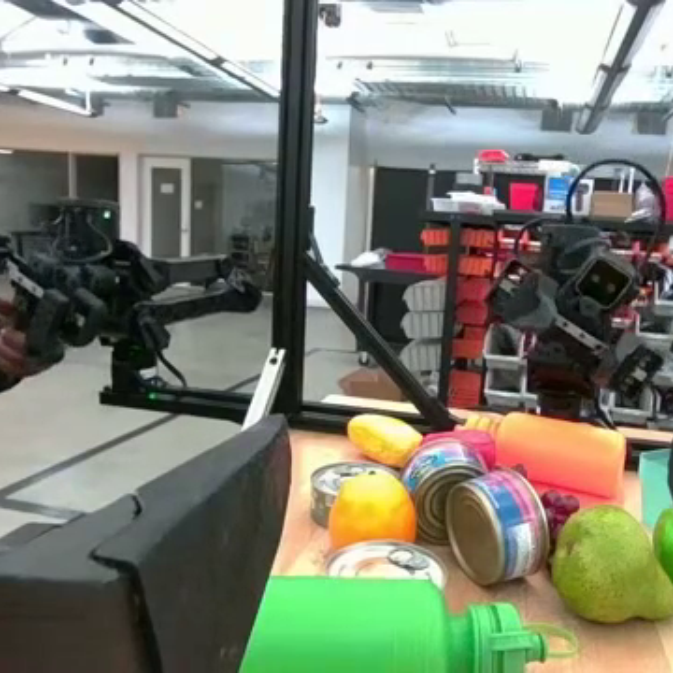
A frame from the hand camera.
Operator: After a left-right flip of the image, is the orange near column 371, row 515 to the left or right of the pear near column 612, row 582?
(A) left
(B) right
Robot: B
Operator: Suppose the pear gets towed away from the orange near column 371, row 515. Which side of the pear is at the front, right or left?
(A) right
(B) left
Robot: A
